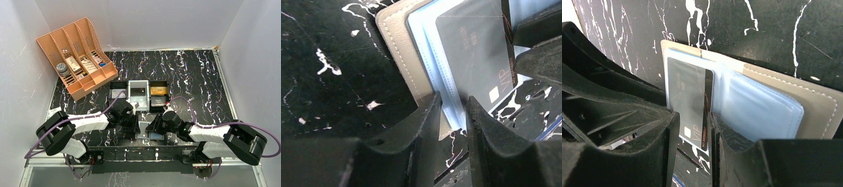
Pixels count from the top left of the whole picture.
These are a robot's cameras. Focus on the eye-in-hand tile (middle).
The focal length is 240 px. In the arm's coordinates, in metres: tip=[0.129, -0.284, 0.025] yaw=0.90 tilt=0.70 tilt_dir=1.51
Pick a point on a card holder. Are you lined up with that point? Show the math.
Card holder: pixel (396, 45)
Where the gripper would land, going straight down: (452, 100)
Offset right in the picture ≈ -0.029 m
Offset up in the picture ≈ 0.042 m
Picture right, in the arm's axes = (cos(yaw), sin(yaw)) = (cos(0.90), sin(0.90)) = (0.622, 0.783)
Picture up, in the arm's axes = (-sin(yaw), cos(yaw)) = (-0.783, 0.622)
Move = offset right × picture right + offset up × picture up = -0.029 × (0.622, 0.783) + 0.042 × (-0.783, 0.622) = (-0.051, 0.003) m
Goal = tip + move = (0.129, -0.284) + (-0.051, 0.003) = (0.078, -0.281) m
Distance to move = √((-0.051)² + 0.003²) = 0.051 m
Lined up (within 0.02 m)? 0.051 ≥ 0.02, so no
